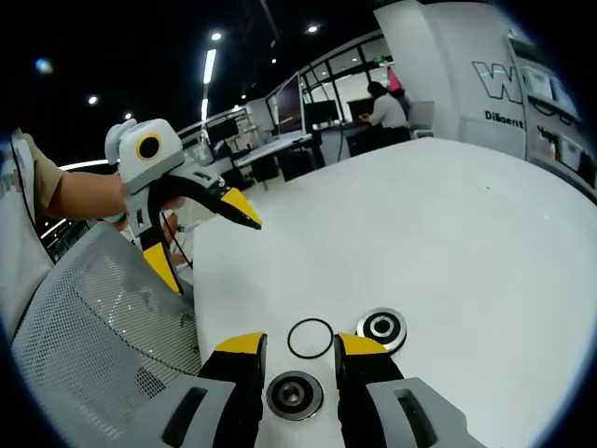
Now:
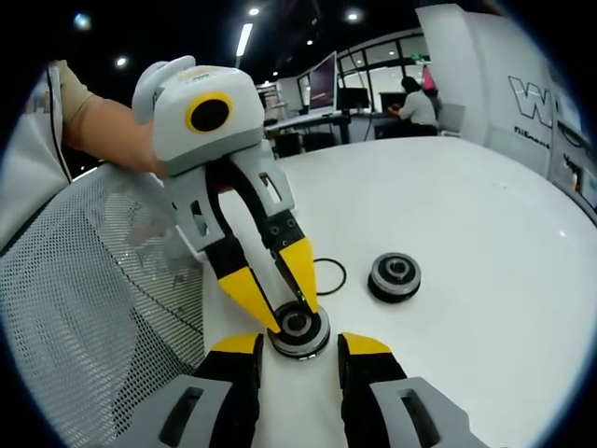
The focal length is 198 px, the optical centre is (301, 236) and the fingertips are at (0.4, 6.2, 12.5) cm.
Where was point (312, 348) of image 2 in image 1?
[307, 414]
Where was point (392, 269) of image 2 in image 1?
[376, 329]
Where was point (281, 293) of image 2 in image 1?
[274, 362]
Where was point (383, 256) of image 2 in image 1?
[367, 315]
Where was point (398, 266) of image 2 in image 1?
[382, 325]
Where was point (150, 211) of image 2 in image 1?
[134, 273]
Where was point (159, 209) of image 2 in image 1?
[142, 273]
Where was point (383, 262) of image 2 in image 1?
[367, 323]
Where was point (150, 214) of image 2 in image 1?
[134, 275]
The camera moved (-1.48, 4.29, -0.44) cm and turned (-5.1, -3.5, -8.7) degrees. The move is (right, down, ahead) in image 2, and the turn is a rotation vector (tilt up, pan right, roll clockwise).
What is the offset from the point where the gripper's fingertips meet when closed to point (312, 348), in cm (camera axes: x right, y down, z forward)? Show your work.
Match in image 1: (307, 414)
Lens distortion: too large to triangulate
Estimated depth ≈ 10.8 cm
Right of the camera ≈ 0.7 cm
Down from the camera ≈ 6.9 cm
Offset = (right, down, depth) - fingertips = (0.7, 6.9, 10.8) - (0.4, 6.2, 12.5) = (0.3, 0.7, -1.7) cm
Between the fingers? yes
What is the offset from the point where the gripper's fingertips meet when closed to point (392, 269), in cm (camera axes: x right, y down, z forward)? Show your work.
Match in image 1: (376, 329)
Lens distortion: too large to triangulate
Estimated depth ≈ 14.5 cm
Right of the camera ≈ 7.3 cm
Down from the camera ≈ 2.7 cm
Offset = (right, down, depth) - fingertips = (7.3, 2.7, 14.5) - (0.4, 6.2, 12.5) = (6.9, -3.5, 2.0) cm
Between the fingers? no
